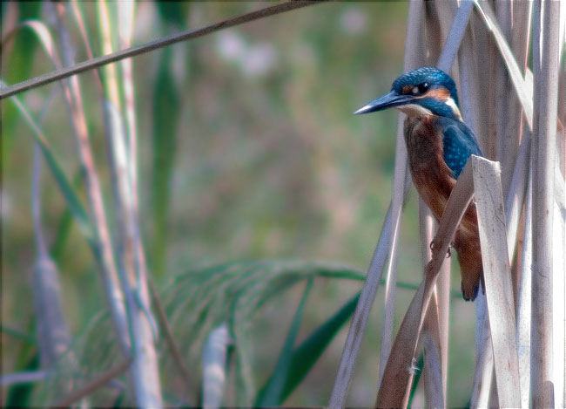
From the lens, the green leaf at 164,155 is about 950 millimeters away.
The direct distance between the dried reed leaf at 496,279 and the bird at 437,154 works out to 160 millimeters.
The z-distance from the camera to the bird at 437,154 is 747 millimeters.
